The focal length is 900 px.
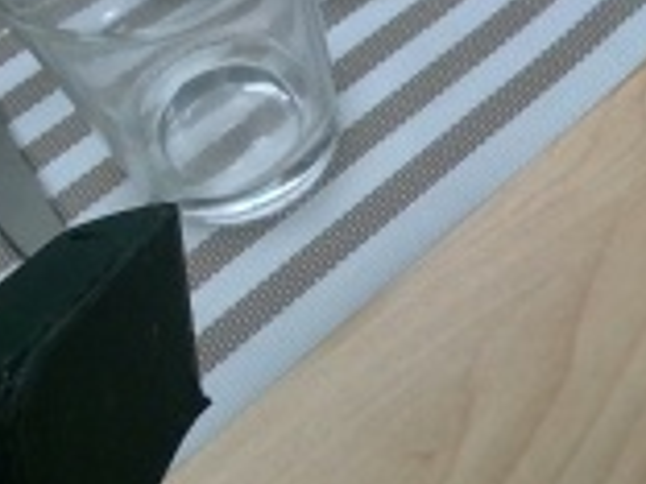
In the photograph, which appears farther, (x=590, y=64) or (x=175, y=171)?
(x=590, y=64)

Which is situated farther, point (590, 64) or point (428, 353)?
point (590, 64)

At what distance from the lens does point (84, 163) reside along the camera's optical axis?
0.293m

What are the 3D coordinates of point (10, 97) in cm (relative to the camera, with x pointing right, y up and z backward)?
(-9.8, 4.6, -31.2)

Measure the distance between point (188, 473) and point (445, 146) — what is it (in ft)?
0.388

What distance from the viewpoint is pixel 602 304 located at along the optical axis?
237mm

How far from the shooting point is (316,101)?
0.245m

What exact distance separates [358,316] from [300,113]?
0.057 meters

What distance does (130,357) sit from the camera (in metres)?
0.093

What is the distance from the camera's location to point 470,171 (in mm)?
265

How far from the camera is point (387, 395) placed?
0.237m

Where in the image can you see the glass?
[159, 14]

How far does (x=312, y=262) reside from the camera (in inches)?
10.24

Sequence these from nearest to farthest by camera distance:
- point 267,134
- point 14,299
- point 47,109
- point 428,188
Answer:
point 14,299, point 267,134, point 428,188, point 47,109

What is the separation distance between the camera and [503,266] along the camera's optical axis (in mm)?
248

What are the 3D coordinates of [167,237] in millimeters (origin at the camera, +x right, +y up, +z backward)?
(-16, 0, -102)

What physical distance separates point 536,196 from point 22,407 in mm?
203

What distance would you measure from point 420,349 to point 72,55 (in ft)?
0.361
